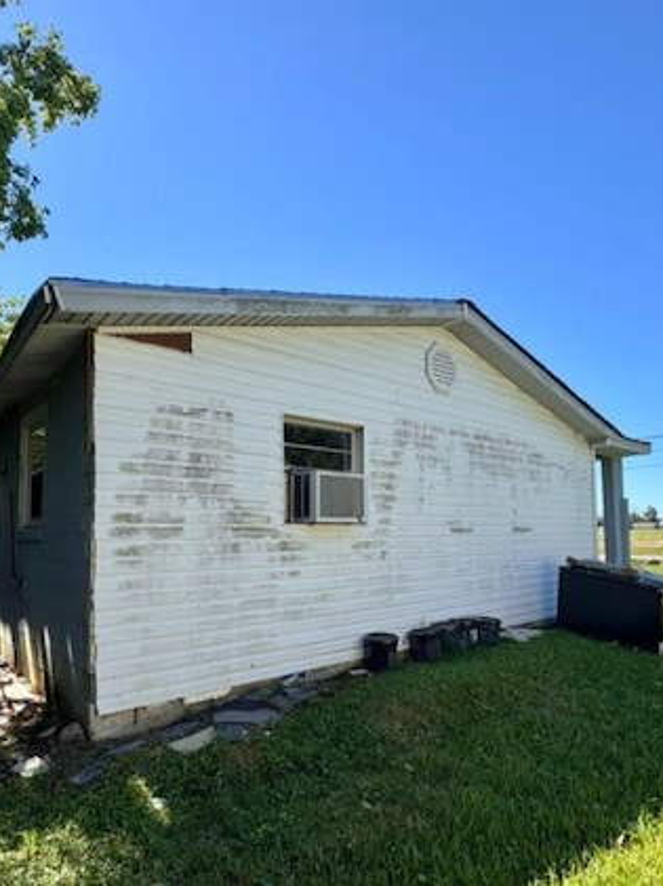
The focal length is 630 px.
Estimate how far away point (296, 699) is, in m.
5.297
